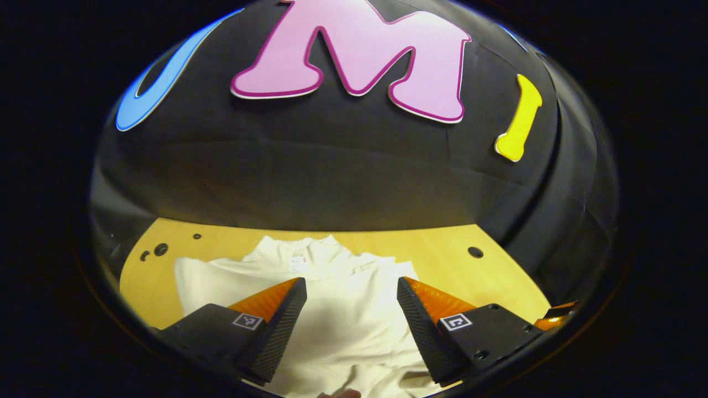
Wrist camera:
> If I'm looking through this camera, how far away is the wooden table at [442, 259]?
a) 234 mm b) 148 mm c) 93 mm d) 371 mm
d) 371 mm
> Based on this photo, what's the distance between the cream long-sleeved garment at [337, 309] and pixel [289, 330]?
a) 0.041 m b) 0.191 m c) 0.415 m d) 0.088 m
b) 0.191 m
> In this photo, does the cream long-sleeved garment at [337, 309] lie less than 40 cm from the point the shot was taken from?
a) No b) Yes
b) Yes
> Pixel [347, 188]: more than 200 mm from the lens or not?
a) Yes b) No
a) Yes
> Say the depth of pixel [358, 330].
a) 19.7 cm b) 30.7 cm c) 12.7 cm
a) 19.7 cm
